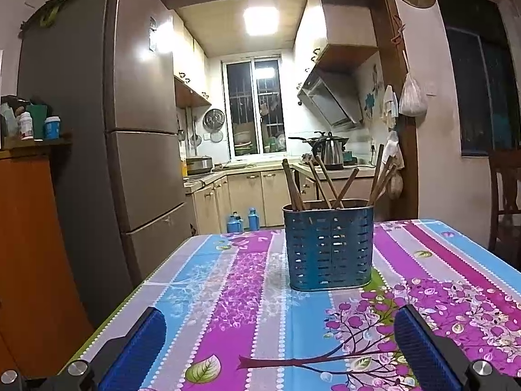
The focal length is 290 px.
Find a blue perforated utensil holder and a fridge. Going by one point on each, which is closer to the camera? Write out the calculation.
Blue perforated utensil holder: pixel (329, 244), depth: about 45.5 cm
Fridge: pixel (98, 67), depth: about 73.5 cm
Comparison: 45.5 < 73.5
Answer: blue perforated utensil holder
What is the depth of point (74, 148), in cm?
80.6
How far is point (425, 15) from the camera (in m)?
1.27
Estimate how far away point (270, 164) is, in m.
3.33
